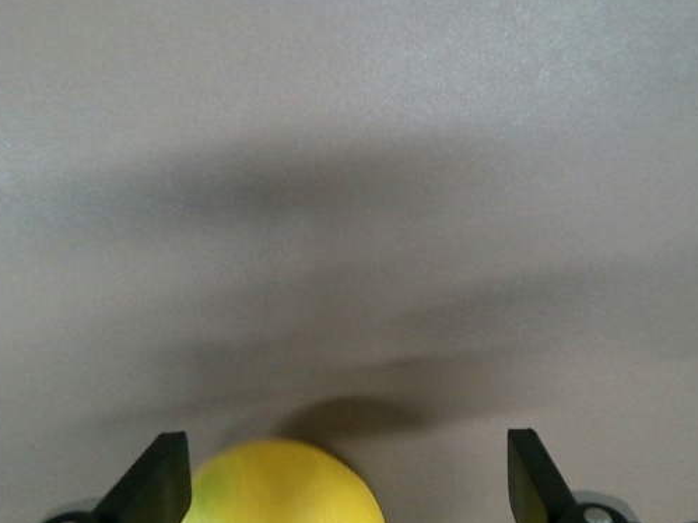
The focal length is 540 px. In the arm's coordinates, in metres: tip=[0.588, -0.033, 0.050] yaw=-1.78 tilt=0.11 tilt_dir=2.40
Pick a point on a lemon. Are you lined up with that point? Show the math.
Lemon: at (280, 508)
Going straight down, the gripper lands at: (359, 387)
Error right in the image ≈ -0.018 m
Error up in the image ≈ -0.012 m
Image right, in the arm's axes = (cos(yaw), sin(yaw)) = (cos(-1.78), sin(-1.78)) = (-0.208, -0.978)
Image up, in the arm's axes = (-sin(yaw), cos(yaw)) = (0.978, -0.208)
Move = error right × image right + error up × image up = -0.018 × (-0.208, -0.978) + (-0.012) × (0.978, -0.208) = (-0.008, 0.020) m
Goal = tip + move = (0.588, -0.033) + (-0.008, 0.020) = (0.580, -0.013) m
Length of the move = √((-0.008)² + 0.020²) = 0.022 m
Lined up (within 0.02 m)? 0.022 ≥ 0.02, so no
